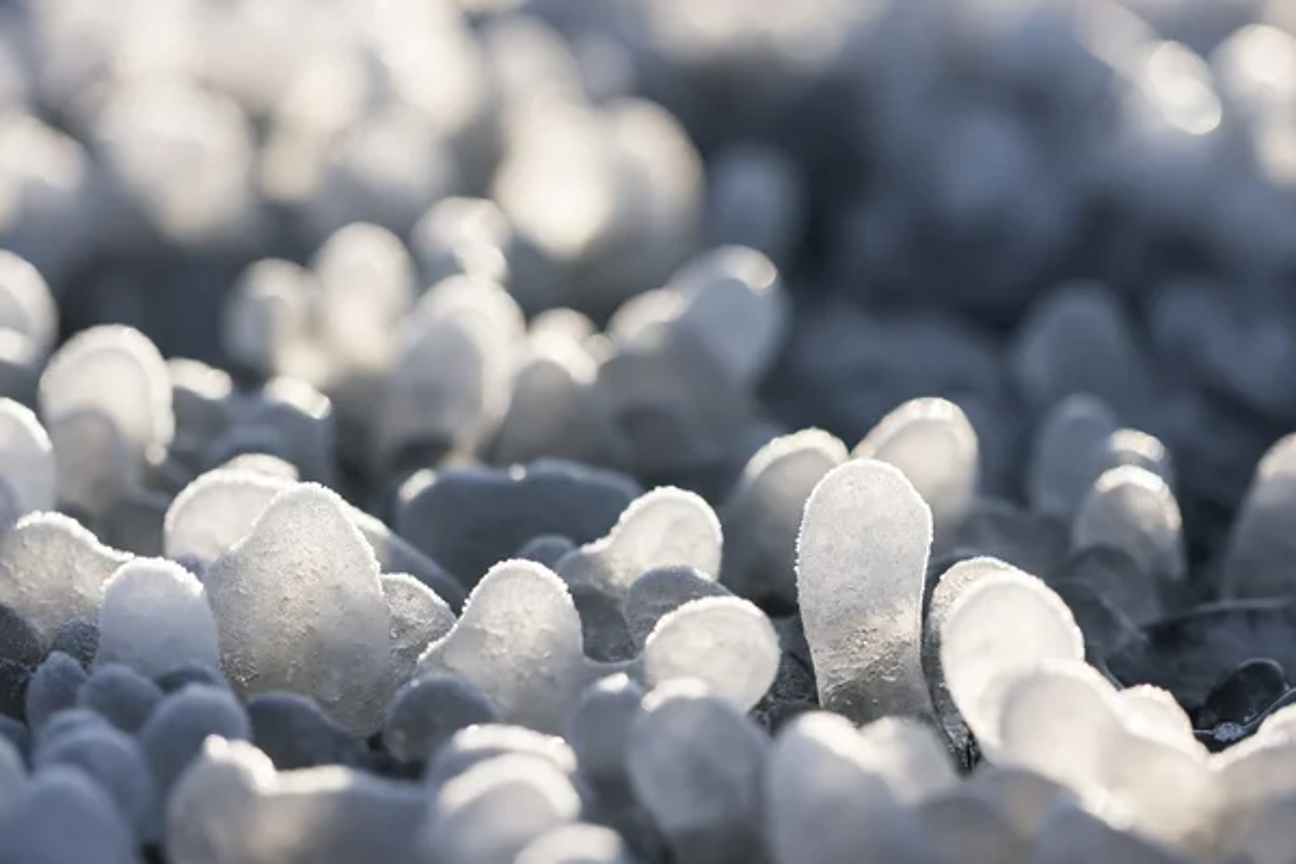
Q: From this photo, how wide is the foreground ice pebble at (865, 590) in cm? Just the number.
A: 2.4
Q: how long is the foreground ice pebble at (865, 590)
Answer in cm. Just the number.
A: 5.0
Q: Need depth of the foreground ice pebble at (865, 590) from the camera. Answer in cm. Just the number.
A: 58.1
